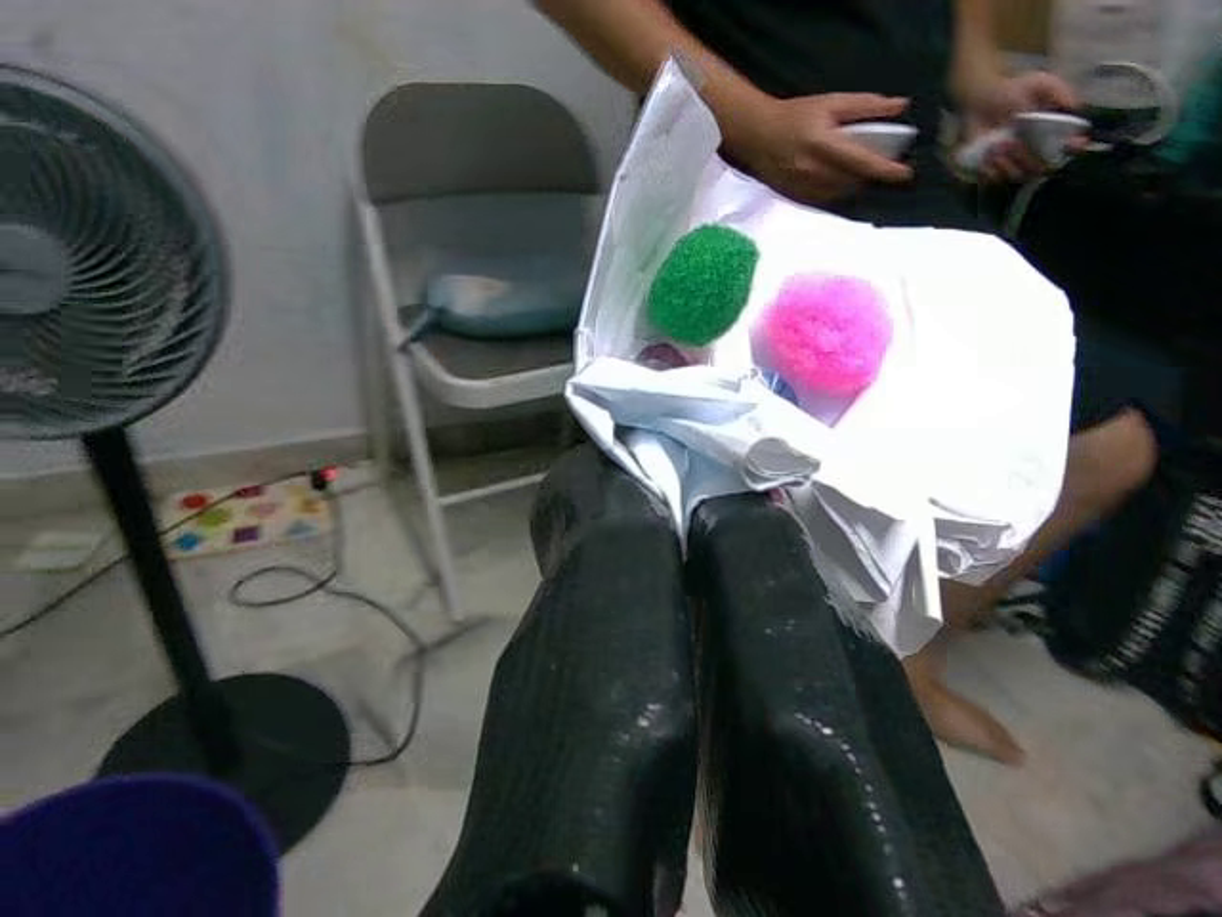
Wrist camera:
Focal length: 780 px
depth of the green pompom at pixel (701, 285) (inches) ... 4.2
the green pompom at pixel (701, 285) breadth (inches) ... 0.5
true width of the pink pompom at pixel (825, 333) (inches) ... 0.7
